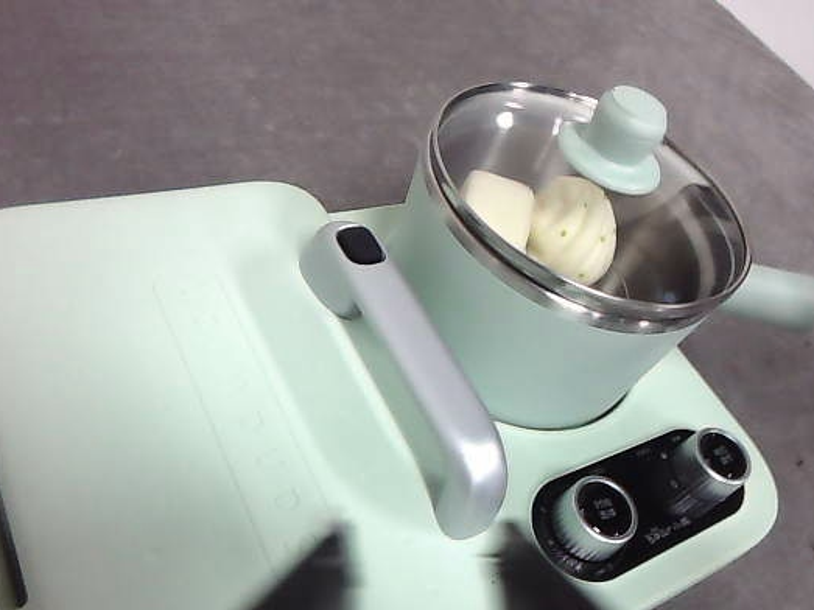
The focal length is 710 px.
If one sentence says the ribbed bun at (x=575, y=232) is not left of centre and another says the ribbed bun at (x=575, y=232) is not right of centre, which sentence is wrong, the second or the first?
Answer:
the second
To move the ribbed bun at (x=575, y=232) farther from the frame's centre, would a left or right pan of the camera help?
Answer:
left
